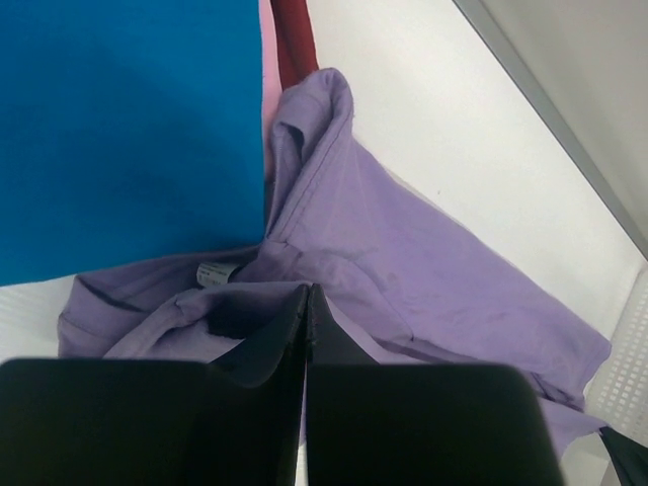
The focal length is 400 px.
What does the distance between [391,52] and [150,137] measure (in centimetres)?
22.3

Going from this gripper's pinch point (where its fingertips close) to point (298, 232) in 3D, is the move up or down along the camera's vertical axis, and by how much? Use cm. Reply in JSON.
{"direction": "up", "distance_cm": 2.4}

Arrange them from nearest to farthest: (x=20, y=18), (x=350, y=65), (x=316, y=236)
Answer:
(x=20, y=18) → (x=316, y=236) → (x=350, y=65)

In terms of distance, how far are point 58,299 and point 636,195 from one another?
0.668 m

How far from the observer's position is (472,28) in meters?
0.347

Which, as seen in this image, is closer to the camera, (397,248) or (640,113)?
(397,248)

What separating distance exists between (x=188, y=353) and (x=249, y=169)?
0.332ft

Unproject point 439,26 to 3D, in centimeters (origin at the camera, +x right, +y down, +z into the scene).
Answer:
(9.6, -18.2, 32.7)

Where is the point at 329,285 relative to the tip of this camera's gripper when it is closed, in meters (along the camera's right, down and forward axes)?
(0.010, 0.010, 0.131)

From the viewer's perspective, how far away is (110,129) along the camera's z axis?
0.463 feet

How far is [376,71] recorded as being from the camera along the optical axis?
0.987 ft

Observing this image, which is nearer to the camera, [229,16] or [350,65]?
[229,16]

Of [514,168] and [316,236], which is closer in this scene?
[316,236]

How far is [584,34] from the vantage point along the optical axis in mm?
344

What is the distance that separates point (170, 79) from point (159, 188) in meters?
0.042

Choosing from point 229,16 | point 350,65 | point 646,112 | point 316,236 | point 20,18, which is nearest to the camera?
point 20,18

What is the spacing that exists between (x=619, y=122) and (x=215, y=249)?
1.514 feet

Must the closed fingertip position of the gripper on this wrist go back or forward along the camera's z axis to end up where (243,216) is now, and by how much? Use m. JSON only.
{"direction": "forward", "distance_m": 0.040}

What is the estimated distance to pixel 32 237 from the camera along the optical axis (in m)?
0.144

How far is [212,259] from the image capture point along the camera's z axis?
22.8 centimetres

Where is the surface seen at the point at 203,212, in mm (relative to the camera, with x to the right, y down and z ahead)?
(-53, -15, 176)

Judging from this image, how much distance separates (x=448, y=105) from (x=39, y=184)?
1.026 ft

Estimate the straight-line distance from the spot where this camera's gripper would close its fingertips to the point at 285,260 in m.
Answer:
0.062

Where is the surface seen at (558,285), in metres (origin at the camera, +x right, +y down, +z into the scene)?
(0.302, 0.049, 0.508)

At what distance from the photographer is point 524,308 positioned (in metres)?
0.455

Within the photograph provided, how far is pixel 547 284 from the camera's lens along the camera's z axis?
492 millimetres

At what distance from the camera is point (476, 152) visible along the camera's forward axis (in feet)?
1.240
